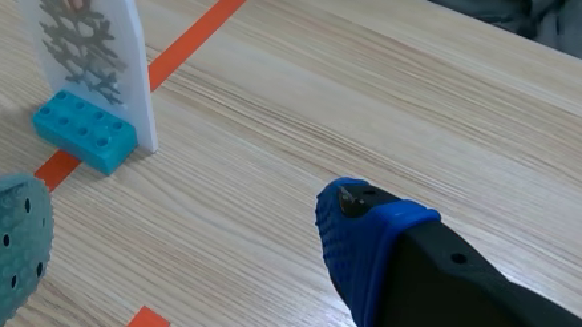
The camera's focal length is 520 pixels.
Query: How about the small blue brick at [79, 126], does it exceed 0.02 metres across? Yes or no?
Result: Yes
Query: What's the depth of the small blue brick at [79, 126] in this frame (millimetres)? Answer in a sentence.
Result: The small blue brick at [79, 126] lies at roughly 346 millimetres from the camera.
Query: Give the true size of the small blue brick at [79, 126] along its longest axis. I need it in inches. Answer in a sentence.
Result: Tip to tip, the small blue brick at [79, 126] measures about 2.6 inches.
